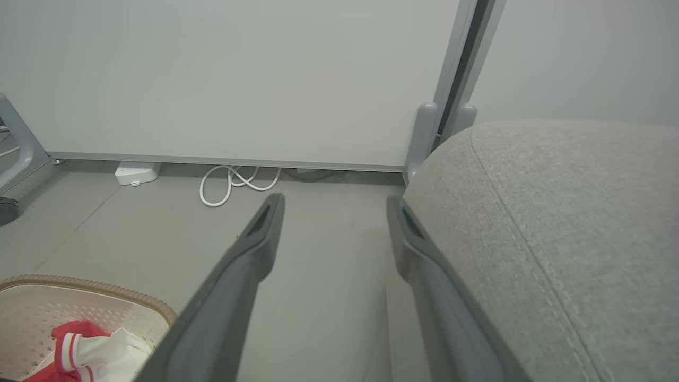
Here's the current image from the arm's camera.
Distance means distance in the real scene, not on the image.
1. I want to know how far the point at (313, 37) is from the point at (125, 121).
Approximately 46.7 cm.
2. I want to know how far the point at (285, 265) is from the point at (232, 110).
Approximately 34.0 cm.
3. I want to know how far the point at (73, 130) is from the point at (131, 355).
Approximately 56.0 cm.
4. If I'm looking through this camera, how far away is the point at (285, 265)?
Its depth is about 50.8 cm.
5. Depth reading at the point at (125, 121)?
The camera is 57.1 cm from the point at (125, 121).
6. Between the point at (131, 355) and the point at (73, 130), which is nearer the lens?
The point at (131, 355) is nearer.
